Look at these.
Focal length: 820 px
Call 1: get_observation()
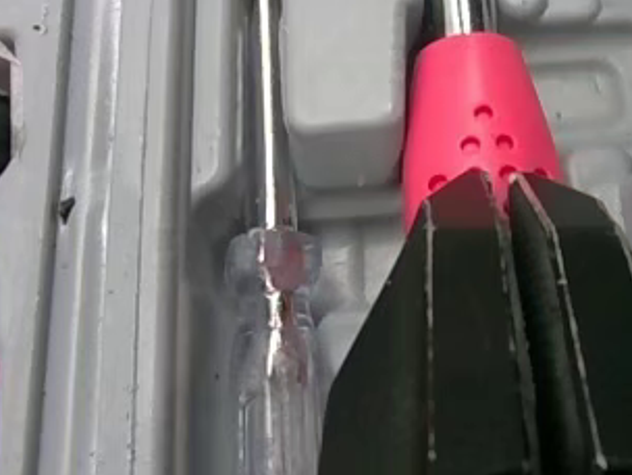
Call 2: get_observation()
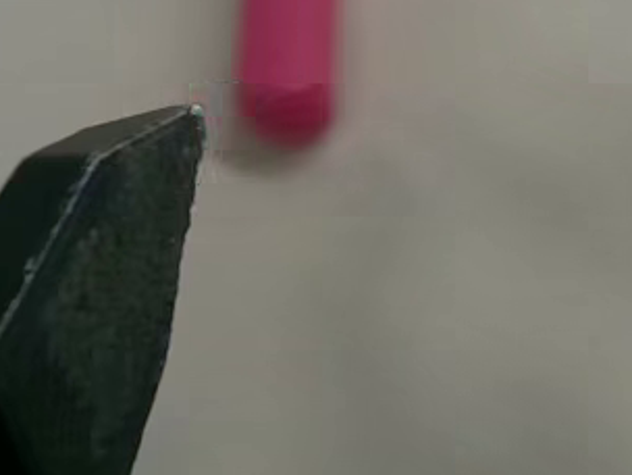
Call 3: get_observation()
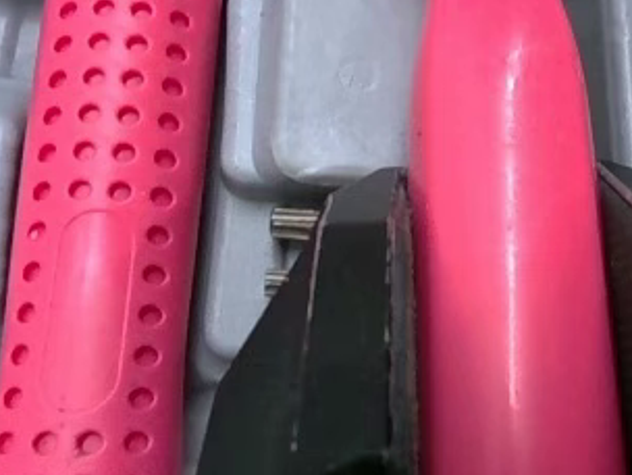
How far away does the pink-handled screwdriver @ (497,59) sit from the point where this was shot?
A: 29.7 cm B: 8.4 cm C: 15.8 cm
B: 8.4 cm
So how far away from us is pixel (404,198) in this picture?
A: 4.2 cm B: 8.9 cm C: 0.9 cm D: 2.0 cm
B: 8.9 cm
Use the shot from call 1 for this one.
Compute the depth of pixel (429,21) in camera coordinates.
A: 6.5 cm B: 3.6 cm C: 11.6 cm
C: 11.6 cm
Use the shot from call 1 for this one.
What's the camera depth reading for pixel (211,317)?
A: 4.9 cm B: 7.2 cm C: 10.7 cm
C: 10.7 cm
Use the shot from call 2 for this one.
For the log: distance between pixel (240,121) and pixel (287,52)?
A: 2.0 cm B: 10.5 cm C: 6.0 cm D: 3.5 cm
A: 2.0 cm
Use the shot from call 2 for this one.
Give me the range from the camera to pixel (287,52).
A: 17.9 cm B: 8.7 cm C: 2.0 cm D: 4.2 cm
A: 17.9 cm
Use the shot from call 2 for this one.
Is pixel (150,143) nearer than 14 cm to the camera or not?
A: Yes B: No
A: Yes
